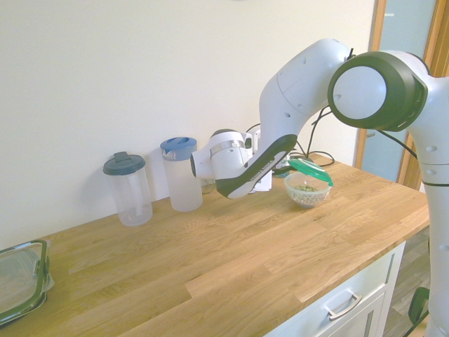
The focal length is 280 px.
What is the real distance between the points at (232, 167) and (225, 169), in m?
0.02
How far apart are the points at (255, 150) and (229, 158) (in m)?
0.17
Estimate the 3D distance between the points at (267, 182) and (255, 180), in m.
0.24
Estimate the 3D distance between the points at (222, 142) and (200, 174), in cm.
12.0
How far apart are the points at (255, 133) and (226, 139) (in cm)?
15.0
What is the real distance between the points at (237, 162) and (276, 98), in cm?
21.3
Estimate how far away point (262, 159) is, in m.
0.58
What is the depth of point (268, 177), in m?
0.87
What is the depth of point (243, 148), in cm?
70.1
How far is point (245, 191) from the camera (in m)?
0.68
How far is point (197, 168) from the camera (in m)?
0.75
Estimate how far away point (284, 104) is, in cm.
50.4
